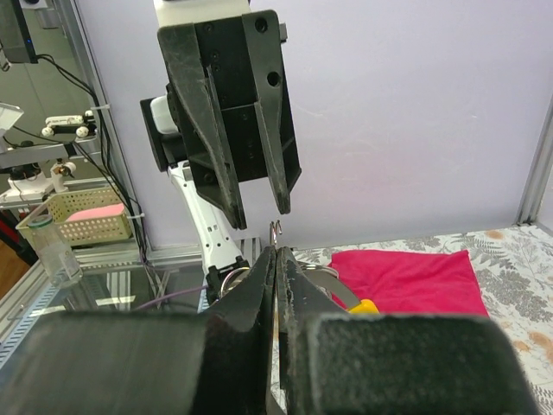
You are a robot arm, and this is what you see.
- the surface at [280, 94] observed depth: 0.191 metres
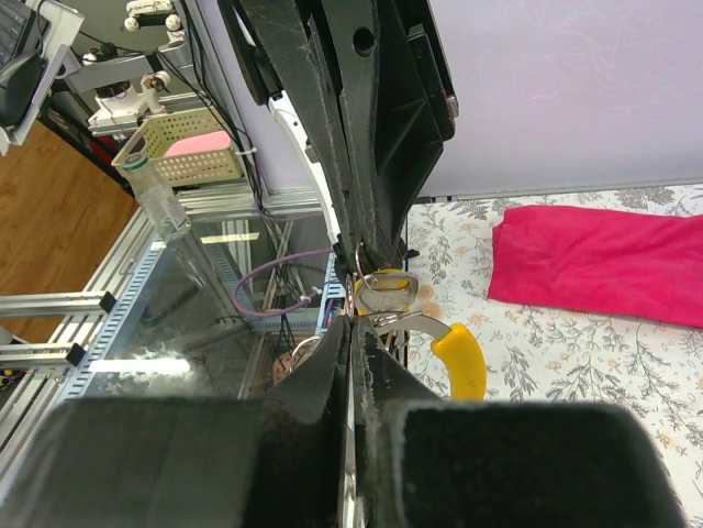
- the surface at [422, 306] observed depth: 0.629 metres
